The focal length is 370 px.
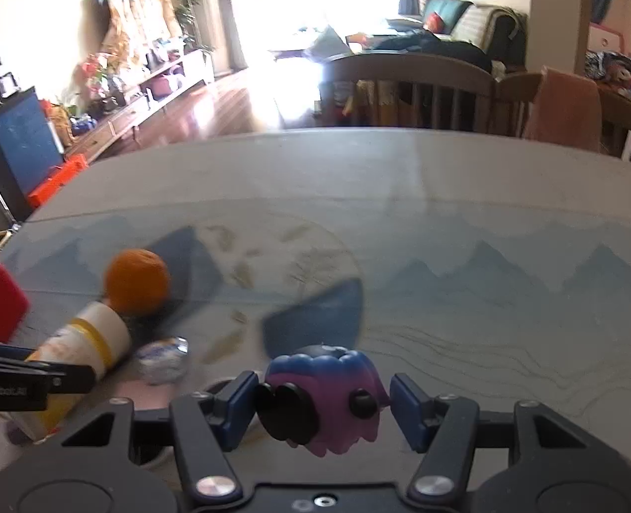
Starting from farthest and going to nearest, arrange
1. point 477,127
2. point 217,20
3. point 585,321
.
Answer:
point 217,20, point 477,127, point 585,321

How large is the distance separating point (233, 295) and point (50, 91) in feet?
9.750

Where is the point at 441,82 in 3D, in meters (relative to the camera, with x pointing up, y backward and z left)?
(0.430, -0.800, -0.300)

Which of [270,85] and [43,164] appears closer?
[43,164]

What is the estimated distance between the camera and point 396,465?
0.175m

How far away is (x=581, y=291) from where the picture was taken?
0.246m

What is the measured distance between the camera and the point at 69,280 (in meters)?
0.336

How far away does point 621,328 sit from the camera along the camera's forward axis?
0.214 meters

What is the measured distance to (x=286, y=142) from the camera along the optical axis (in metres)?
0.496

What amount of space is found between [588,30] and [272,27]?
386.1 cm

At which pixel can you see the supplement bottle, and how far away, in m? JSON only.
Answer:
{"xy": [81, 346], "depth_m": 0.205}

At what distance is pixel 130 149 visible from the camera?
107.21 inches

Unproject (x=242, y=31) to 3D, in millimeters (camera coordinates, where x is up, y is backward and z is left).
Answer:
(2854, -3990, 920)

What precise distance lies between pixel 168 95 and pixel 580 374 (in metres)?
3.880

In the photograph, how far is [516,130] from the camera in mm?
779

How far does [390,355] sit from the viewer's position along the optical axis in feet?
0.758

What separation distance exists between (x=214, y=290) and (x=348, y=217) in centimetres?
14.0
